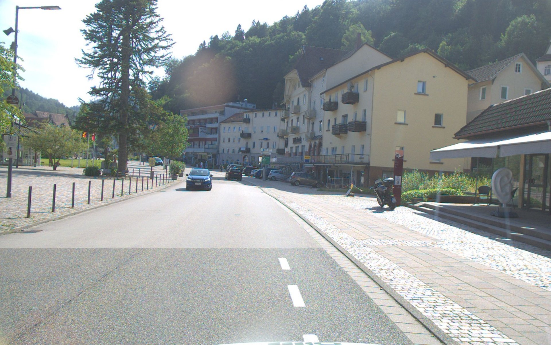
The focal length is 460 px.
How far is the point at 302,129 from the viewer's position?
76.4 m

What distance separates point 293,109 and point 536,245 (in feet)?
224

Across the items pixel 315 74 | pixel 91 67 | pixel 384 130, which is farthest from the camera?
pixel 315 74

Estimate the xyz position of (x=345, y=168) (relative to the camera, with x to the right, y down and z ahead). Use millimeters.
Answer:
(7914, -122, 55548)

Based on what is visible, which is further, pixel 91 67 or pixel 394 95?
pixel 394 95

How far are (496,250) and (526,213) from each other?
305 inches

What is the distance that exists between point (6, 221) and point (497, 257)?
12308 mm

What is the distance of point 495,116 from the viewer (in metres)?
20.2

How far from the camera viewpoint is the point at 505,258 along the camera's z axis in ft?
29.9

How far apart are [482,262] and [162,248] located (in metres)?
6.14

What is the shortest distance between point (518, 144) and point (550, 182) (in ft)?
25.1

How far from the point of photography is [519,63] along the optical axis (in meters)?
56.1

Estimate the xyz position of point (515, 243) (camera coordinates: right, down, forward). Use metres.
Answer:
(5.77, 1.71, 11.33)

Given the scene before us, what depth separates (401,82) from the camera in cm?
4964

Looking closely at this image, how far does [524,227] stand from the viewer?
1219cm

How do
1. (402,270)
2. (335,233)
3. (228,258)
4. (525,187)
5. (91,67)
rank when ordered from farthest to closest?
(91,67) > (525,187) > (335,233) > (228,258) > (402,270)

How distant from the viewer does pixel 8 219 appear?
13017mm

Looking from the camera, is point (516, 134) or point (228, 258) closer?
point (228, 258)

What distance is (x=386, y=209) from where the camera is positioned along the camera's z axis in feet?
66.1

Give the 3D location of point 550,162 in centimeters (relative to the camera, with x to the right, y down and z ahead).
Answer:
(1161, -28, 1988)

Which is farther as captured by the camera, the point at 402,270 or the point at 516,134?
the point at 516,134

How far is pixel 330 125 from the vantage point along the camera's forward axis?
6217 cm

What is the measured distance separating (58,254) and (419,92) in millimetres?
47522
